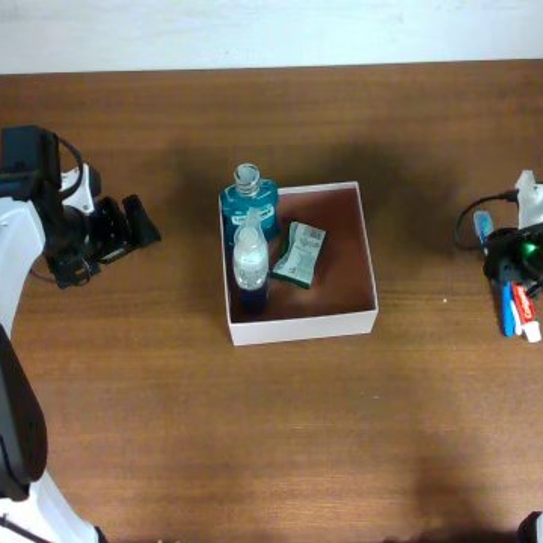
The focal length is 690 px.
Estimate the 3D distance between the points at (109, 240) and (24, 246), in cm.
20.1
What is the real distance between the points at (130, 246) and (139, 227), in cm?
2.7
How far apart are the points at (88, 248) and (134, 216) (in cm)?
6.9
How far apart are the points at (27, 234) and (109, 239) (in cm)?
19.4
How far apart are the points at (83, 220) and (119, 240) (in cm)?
4.7
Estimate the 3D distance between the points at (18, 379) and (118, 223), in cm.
33.3
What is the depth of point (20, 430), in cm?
48.2
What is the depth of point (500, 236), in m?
0.82
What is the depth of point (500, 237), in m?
0.82
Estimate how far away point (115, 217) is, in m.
0.80
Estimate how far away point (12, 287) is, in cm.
56.1
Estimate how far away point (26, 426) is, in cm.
49.5
